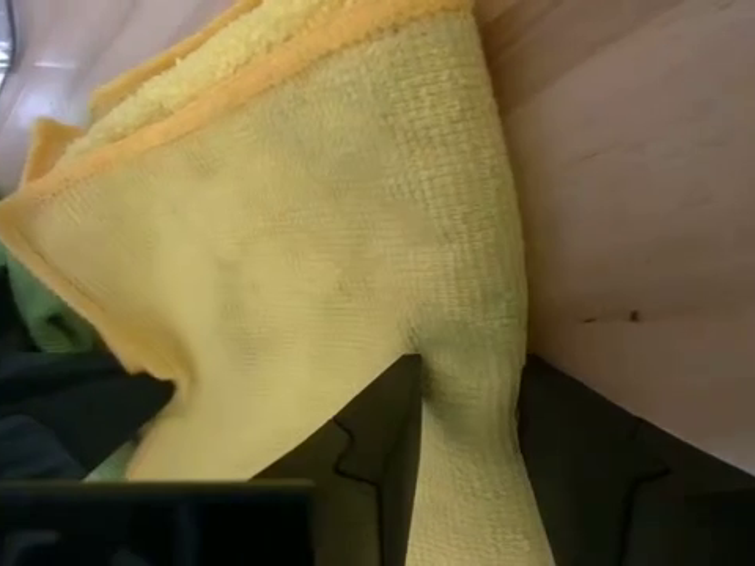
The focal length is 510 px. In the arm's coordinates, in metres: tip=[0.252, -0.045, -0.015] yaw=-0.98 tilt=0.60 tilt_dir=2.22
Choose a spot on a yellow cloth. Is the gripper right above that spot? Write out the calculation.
Yellow cloth: pixel (266, 222)
Going straight down, the gripper lands at: (475, 373)
Error right in the image ≈ -0.058 m
Error up in the image ≈ 0.025 m
Image right, in the arm's axes = (cos(yaw), sin(yaw)) = (cos(-0.98), sin(-0.98)) = (0.557, -0.830)
Image up, in the arm's axes = (-sin(yaw), cos(yaw)) = (0.830, 0.557)
Move = error right · image right + error up · image up = -0.058 · (0.557, -0.830) + 0.025 · (0.830, 0.557) = (-0.012, 0.062) m
Target = tip + move = (0.252, -0.045) + (-0.012, 0.062) = (0.240, 0.017) m
Distance to move = √((-0.012)² + 0.062²) = 0.063 m
Lined up (within 0.02 m)? 0.063 ≥ 0.02, so no
